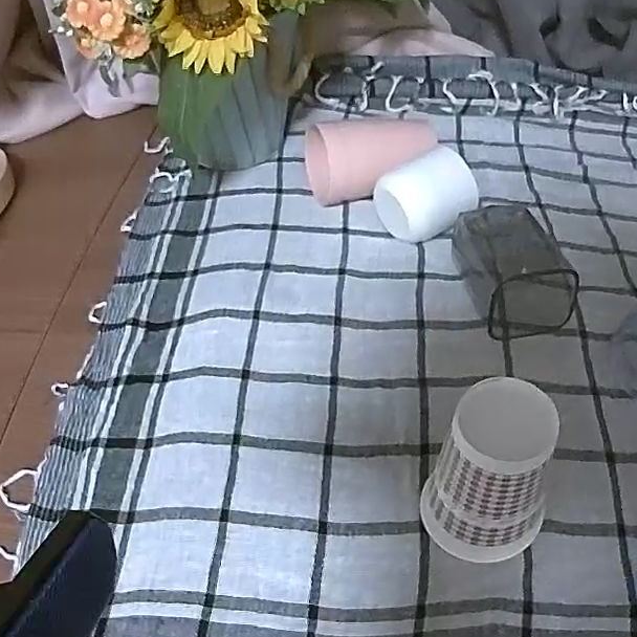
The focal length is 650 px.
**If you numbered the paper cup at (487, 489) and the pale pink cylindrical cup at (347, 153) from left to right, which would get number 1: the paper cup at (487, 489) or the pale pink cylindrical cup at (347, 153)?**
The pale pink cylindrical cup

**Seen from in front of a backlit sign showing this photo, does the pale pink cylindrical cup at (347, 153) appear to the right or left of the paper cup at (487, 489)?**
Left

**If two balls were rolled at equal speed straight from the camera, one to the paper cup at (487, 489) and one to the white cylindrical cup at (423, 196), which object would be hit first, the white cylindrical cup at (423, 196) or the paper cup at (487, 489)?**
The paper cup

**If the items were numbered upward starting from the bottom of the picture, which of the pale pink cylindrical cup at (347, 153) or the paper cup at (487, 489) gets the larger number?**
The pale pink cylindrical cup

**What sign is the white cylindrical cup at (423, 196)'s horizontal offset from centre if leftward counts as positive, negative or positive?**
Negative

